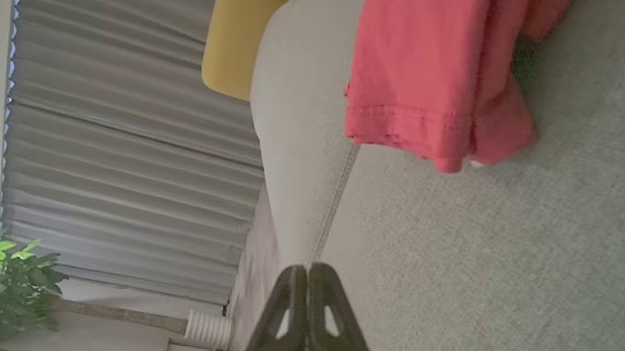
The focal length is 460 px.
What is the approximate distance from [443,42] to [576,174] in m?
0.073

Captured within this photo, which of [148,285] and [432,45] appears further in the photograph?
[148,285]

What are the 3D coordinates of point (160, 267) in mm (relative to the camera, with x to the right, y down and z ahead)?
(-1404, 846, 4099)

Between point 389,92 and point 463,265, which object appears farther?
point 389,92

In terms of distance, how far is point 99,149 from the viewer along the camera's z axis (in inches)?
145.69

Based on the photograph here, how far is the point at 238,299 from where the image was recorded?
12.005 feet

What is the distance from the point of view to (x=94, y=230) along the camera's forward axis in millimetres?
3888

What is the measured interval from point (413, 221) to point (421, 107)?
69 mm

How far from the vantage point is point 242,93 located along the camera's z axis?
2854mm

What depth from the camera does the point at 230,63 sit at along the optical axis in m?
2.809

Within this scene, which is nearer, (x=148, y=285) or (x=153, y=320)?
(x=153, y=320)

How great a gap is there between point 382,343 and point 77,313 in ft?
12.445

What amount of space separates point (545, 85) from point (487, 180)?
1.78 inches

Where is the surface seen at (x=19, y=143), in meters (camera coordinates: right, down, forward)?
(-2.307, -0.252, 3.587)

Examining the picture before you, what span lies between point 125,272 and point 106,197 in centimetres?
74.3

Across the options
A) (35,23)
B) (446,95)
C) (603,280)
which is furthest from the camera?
(35,23)

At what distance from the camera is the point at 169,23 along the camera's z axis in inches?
138.90

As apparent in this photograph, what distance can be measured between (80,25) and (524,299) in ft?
12.718

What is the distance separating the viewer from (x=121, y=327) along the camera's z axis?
11.301 feet

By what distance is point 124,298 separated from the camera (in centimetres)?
397.7

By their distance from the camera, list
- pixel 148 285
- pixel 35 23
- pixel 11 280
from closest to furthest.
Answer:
pixel 11 280, pixel 35 23, pixel 148 285

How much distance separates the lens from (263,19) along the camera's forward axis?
107.75 inches

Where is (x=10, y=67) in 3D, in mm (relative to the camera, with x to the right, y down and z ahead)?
(-2216, -788, 3403)
